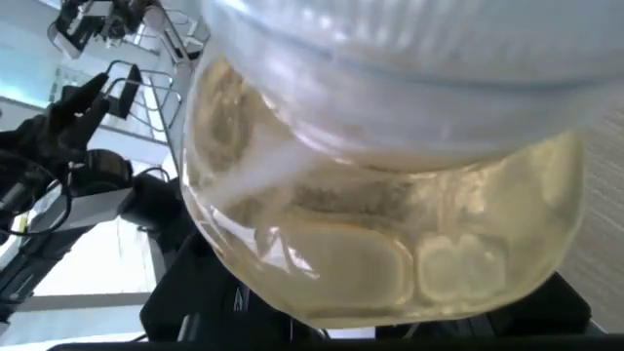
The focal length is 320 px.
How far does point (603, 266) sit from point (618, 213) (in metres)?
0.04

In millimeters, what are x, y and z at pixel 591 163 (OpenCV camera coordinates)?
(223, -9, 250)

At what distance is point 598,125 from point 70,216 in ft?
2.57

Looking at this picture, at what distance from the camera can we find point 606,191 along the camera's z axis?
9.48 inches

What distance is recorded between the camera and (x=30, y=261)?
69.3 centimetres

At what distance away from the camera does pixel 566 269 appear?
0.807 ft

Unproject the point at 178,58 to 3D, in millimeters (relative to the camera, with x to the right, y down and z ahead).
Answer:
(-829, -727, 1999)

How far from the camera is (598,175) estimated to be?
0.809 ft

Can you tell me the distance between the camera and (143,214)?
0.52 m

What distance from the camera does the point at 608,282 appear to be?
229 millimetres

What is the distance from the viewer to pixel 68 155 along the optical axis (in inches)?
22.81

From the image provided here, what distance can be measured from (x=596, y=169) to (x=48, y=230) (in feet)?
2.81

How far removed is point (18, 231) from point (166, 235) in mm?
401

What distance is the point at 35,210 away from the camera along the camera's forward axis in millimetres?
665

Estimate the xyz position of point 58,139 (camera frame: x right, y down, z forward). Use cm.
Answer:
(-46.0, -6.3, 57.6)

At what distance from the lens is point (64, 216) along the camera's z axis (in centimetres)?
60.4
